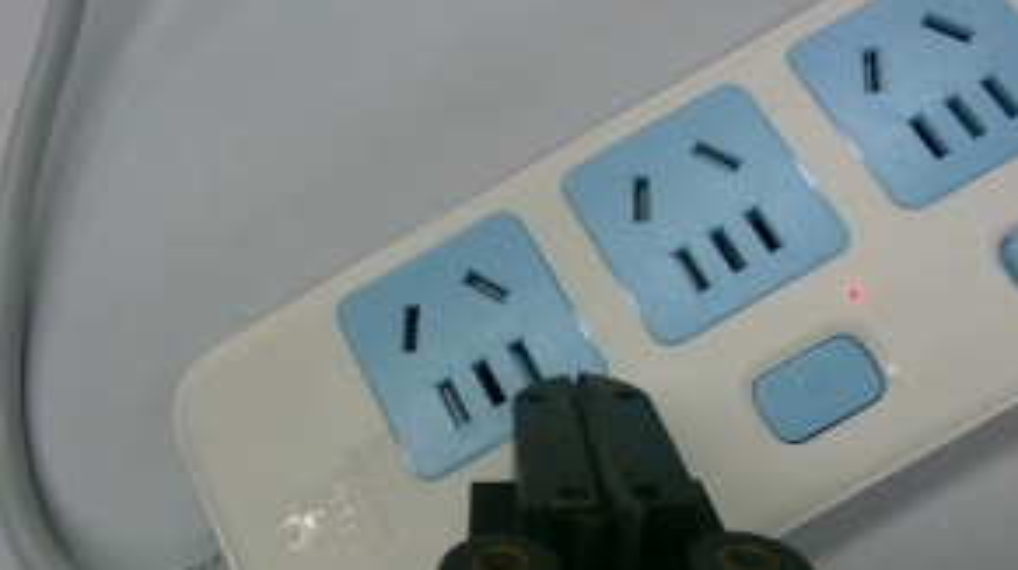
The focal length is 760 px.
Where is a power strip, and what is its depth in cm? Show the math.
Pixel: (925, 201)
Endpoints: (612, 124), (823, 506)
Size in the image = √((823 - 612)² + (506 - 124)²) = 436 px
Real size ≈ 6.9 cm
Depth = focal length · real size / size in the image = 760 · 6.9 / 436 = 12.0 cm
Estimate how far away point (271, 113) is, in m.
0.172
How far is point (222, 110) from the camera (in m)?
0.174
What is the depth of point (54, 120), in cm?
18.0
